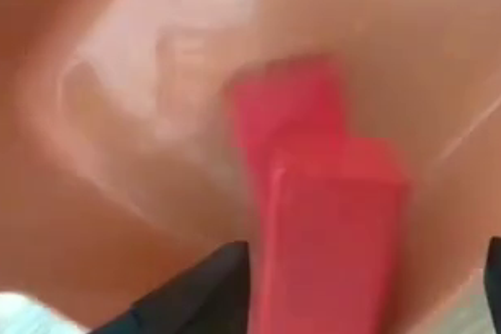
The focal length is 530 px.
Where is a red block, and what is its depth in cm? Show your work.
Location: (321, 277)
Opposite edges: (261, 256), (392, 274)
Size in the image = √((392 - 261)² + (274 - 256)²) = 132 px
Physical size ≈ 3.1 cm
Depth = focal length · physical size / size in the image = 530 · 3.1 / 132 = 12.4 cm
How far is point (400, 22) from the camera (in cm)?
16.0
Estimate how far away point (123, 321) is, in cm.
7.1
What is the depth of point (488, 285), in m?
0.105
